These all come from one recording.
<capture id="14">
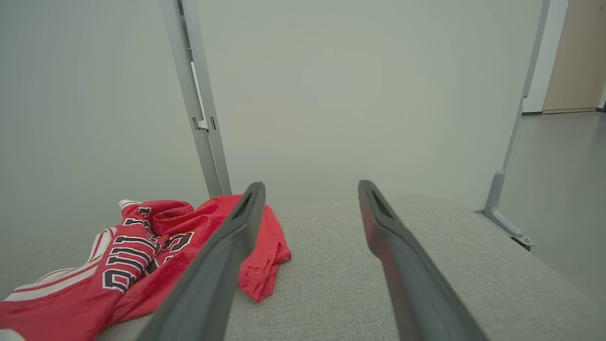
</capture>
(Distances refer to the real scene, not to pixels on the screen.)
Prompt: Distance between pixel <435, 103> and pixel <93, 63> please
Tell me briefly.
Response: Estimated: 96.2 cm.

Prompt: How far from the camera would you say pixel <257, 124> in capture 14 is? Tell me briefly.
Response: 67.4 cm from the camera.

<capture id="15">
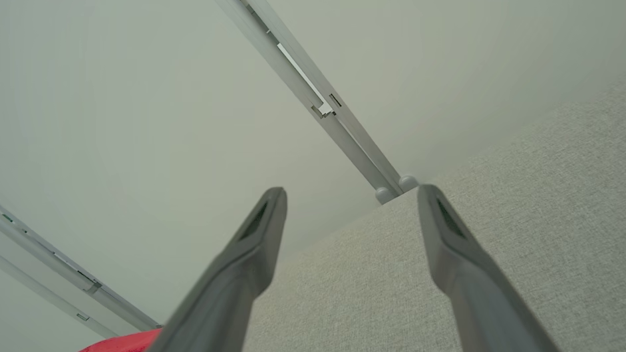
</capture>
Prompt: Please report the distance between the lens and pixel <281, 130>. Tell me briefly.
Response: I'd estimate 78.7 cm.

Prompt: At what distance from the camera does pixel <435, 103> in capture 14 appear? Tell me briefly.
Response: It's 70.6 cm away.

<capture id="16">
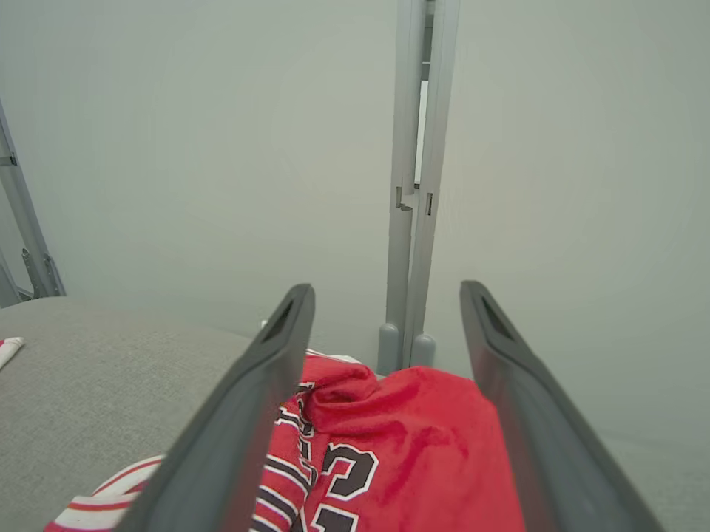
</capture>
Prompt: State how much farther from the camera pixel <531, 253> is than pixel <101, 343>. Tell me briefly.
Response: My estimate is 10.7 cm.

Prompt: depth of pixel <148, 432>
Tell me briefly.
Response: Maybe 30.6 cm.

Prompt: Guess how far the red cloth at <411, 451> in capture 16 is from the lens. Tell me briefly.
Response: Close to 27.5 cm.

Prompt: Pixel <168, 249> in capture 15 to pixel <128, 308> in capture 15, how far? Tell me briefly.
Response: 35.7 cm

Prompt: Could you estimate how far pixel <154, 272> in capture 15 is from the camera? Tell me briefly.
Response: 111.1 cm, roughly.

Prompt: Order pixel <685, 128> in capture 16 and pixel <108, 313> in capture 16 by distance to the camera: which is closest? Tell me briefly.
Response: It looks like pixel <685, 128> in capture 16 is nearer.

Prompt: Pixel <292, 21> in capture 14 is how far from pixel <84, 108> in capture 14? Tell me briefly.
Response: Straight line: 61.6 cm.

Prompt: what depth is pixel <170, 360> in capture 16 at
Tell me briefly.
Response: Around 40.0 cm.

